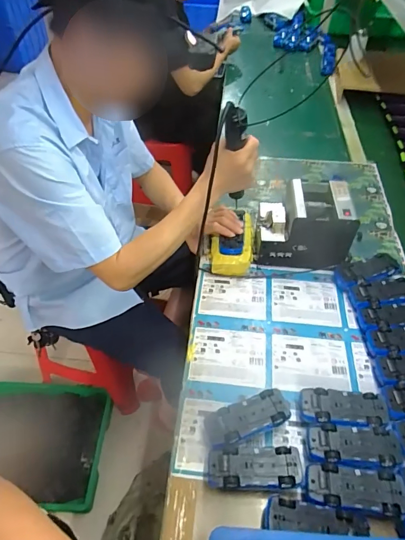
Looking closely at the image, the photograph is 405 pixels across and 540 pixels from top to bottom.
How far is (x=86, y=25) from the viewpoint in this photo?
0.635m

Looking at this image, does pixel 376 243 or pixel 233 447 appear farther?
pixel 376 243

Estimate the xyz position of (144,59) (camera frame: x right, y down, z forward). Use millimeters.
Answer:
(-102, -372, 670)

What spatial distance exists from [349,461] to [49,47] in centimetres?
81.7

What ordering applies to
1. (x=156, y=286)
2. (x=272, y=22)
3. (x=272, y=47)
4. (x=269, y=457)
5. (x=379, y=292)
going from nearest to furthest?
1. (x=269, y=457)
2. (x=379, y=292)
3. (x=156, y=286)
4. (x=272, y=47)
5. (x=272, y=22)

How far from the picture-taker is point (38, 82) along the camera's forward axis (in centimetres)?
65.5

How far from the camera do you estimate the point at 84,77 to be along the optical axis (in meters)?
0.699

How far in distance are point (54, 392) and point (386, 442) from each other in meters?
1.115

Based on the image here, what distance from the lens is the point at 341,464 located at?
0.528 meters

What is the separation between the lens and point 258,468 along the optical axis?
0.524 m

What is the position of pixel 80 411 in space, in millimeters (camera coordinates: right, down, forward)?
(-417, 486, 1300)

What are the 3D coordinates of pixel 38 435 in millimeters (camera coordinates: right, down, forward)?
(-543, 546, 1255)

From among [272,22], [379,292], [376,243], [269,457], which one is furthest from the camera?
[272,22]

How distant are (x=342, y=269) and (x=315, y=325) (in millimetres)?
136

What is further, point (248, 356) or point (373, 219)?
point (373, 219)

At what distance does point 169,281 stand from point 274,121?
633mm

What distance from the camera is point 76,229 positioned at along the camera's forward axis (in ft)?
2.196

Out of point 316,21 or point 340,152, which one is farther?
point 316,21

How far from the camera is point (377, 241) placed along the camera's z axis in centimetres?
87.0

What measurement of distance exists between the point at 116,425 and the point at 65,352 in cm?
33.9

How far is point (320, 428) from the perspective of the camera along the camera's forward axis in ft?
1.849

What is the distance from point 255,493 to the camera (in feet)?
1.778

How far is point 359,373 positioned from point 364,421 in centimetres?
10.9
